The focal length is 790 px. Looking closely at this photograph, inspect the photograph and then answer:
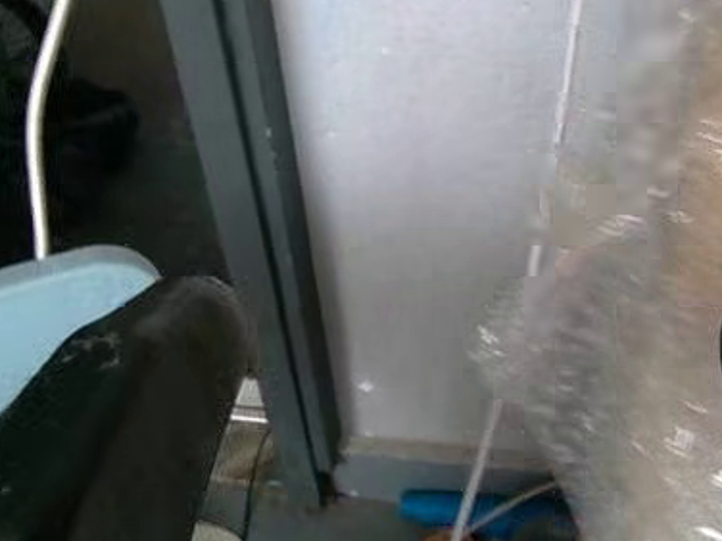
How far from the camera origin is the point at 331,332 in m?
0.911

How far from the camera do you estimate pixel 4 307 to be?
0.398 metres

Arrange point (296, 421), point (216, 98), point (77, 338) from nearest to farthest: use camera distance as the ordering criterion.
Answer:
point (77, 338)
point (216, 98)
point (296, 421)

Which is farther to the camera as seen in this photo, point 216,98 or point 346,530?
point 346,530

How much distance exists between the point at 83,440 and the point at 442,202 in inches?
28.46

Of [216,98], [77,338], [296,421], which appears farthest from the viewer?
[296,421]

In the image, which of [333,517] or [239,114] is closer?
[239,114]

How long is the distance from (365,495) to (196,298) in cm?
96.8

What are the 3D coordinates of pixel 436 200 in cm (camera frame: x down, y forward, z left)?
(-7.0, 77.6, -7.6)

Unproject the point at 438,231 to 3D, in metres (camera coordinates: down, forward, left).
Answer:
(-0.041, 0.797, -0.080)

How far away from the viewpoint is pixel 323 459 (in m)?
0.987

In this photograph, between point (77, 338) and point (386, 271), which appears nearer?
point (77, 338)

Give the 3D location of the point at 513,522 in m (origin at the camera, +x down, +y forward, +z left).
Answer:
(0.296, 0.906, -0.179)

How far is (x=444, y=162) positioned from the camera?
2.459 ft

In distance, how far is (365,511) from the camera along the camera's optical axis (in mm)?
1011

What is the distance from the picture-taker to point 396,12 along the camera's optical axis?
674 mm

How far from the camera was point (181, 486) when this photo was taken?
0.083 metres

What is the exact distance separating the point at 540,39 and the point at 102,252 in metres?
0.413

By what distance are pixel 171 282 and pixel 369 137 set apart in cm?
67.1

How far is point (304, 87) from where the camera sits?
0.739m

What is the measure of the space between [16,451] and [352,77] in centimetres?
68.4

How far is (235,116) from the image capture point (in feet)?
2.354

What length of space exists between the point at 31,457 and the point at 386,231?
75.3 centimetres
